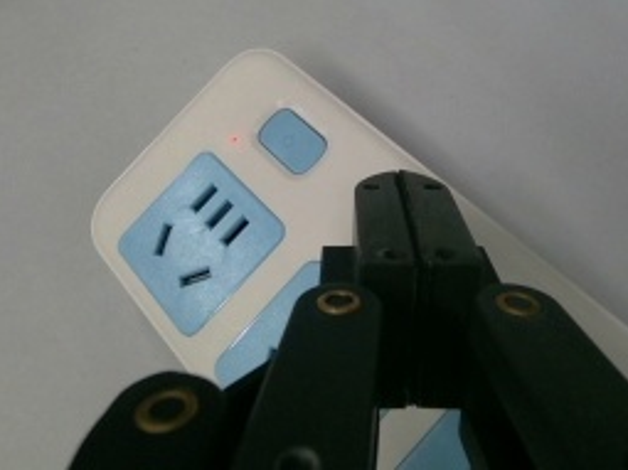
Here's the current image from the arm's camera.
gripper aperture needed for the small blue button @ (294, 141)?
Roughly 11 millimetres.
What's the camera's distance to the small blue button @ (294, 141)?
About 131 millimetres.
